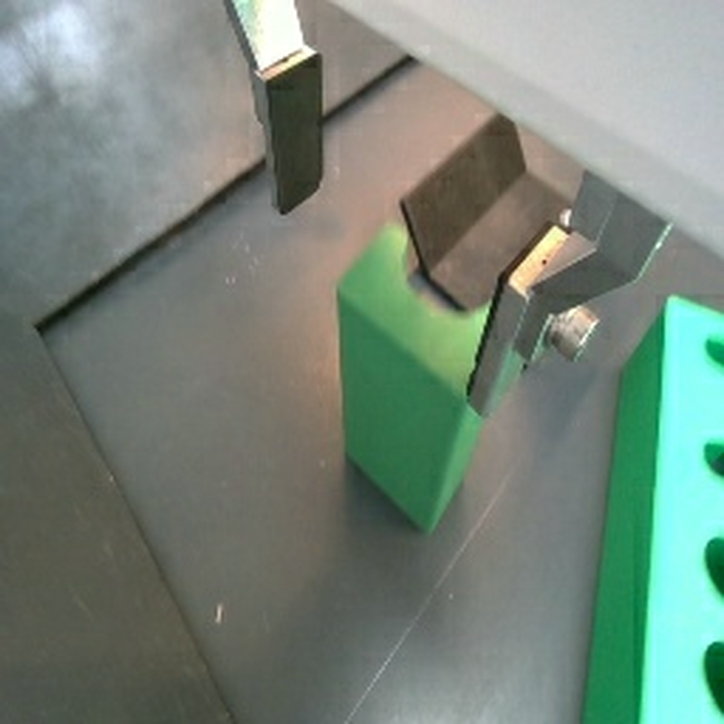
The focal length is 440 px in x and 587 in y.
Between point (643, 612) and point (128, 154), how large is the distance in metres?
0.342

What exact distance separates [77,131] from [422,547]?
0.285 meters

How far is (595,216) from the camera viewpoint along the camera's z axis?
0.093 meters

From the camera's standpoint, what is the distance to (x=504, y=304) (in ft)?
0.364

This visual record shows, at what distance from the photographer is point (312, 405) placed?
25.9 cm

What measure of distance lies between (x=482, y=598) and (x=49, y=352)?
0.902 ft

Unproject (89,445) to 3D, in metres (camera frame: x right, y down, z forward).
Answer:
(-0.142, 0.032, 0.235)

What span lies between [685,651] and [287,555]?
165mm

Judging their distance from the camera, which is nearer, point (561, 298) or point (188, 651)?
point (561, 298)

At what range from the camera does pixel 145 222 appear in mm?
302

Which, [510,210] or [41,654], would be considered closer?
[41,654]

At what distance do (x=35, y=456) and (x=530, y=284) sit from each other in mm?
225

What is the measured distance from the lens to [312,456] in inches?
9.63

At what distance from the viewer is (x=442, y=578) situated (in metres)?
0.217

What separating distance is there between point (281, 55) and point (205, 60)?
0.746 feet

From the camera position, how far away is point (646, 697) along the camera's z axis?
0.497 feet

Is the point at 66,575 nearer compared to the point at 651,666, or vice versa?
the point at 651,666

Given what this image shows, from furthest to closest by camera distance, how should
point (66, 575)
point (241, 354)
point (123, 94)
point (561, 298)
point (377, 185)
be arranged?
point (377, 185)
point (123, 94)
point (241, 354)
point (66, 575)
point (561, 298)

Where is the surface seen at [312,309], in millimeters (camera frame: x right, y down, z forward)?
(-27, -27, 290)

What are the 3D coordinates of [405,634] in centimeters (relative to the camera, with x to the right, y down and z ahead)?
(2.4, 9.4, 20.6)

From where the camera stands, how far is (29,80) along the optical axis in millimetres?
270

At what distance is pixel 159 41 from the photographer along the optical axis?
305 mm

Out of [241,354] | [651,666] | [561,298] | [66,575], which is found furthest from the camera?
[241,354]
